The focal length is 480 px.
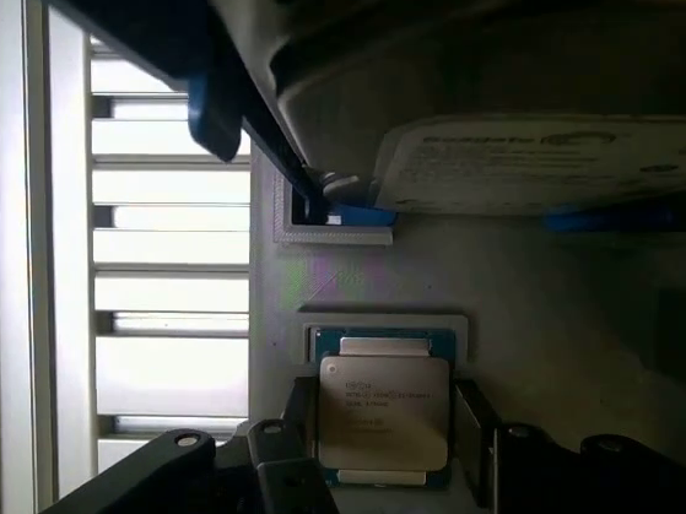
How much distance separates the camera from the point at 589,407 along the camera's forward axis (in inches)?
6.69

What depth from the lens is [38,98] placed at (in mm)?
178

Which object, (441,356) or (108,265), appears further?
(108,265)

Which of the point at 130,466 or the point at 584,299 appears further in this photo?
the point at 584,299

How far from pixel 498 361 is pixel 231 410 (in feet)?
0.328

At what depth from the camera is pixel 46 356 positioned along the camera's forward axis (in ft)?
0.603

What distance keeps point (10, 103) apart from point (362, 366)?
158 mm

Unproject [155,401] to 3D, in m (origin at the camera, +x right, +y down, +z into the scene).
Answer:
(-0.071, 0.055, 0.182)

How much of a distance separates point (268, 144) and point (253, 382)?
0.123 m

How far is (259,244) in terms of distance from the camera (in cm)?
17.1

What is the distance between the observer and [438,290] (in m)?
0.169

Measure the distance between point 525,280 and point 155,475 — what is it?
5.18 inches

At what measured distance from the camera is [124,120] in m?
0.177

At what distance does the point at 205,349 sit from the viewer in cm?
18.1

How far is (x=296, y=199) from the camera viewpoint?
13.4 centimetres

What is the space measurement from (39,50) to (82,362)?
0.385ft

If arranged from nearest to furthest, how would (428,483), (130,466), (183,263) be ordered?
(130,466), (428,483), (183,263)

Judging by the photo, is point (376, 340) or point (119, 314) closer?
point (376, 340)

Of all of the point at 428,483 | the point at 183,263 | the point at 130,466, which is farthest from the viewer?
the point at 183,263

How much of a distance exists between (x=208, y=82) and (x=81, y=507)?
71mm

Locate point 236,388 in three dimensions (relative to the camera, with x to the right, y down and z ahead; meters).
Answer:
(-0.040, 0.049, 0.181)

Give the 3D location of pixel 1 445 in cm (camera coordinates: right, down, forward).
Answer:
(-12.9, 7.1, 18.1)

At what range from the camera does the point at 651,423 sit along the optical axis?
169mm
